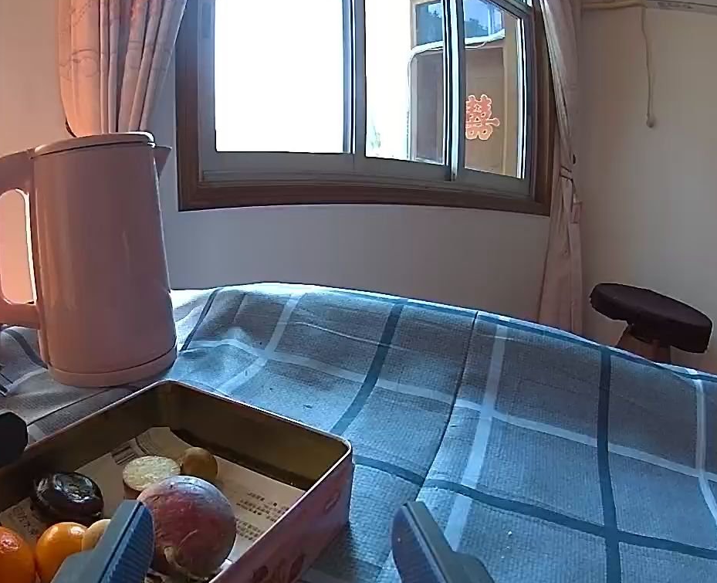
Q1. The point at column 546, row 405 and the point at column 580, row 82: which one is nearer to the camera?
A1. The point at column 546, row 405 is closer to the camera.

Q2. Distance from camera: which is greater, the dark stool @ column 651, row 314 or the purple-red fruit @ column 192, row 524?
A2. The dark stool.

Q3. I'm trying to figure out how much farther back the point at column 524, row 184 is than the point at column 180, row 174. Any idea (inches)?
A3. About 43.4 inches.

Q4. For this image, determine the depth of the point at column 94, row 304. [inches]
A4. I'd estimate 14.8 inches.

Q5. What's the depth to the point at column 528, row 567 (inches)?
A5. Depth: 8.5 inches.

